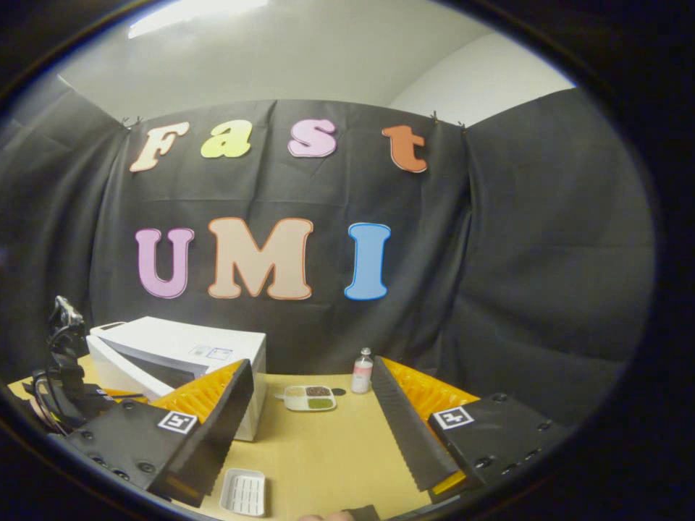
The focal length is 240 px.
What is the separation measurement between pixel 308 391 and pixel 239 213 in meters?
0.766

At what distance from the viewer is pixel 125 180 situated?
0.624 m

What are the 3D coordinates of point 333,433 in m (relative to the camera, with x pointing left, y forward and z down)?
(0.012, 0.460, 0.538)

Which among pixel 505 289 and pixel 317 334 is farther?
pixel 317 334

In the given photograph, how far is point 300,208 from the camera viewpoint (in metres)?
0.799

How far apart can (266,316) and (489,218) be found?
3.121 ft

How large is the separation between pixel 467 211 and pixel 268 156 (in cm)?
85.3

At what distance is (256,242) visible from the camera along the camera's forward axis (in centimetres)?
76.6

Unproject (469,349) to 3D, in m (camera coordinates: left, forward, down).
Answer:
(-0.496, 0.752, 0.383)

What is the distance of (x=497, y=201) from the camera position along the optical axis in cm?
72.9

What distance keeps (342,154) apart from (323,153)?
7.8 cm

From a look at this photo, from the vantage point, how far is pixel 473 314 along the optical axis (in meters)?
0.775

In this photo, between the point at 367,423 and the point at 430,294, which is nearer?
the point at 367,423

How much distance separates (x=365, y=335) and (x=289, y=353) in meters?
0.302

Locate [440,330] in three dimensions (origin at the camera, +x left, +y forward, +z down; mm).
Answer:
(-411, 897, 332)

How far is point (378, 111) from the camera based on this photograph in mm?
882

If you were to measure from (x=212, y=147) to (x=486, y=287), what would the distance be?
4.111 feet

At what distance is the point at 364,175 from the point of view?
842 millimetres

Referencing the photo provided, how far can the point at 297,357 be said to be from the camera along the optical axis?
0.798 metres

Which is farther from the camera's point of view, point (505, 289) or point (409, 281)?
point (409, 281)

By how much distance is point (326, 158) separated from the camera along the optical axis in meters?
0.828
